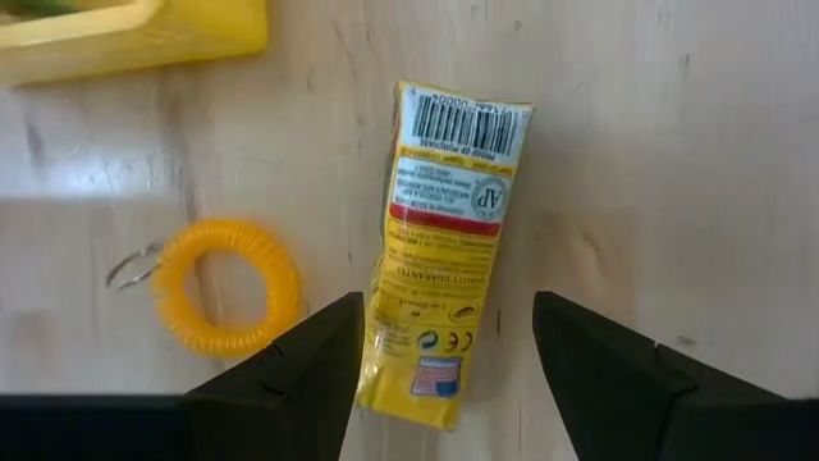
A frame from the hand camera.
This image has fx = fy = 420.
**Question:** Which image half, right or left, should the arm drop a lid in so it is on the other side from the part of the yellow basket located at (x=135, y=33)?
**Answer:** right

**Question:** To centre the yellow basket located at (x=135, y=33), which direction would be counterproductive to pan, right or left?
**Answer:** right

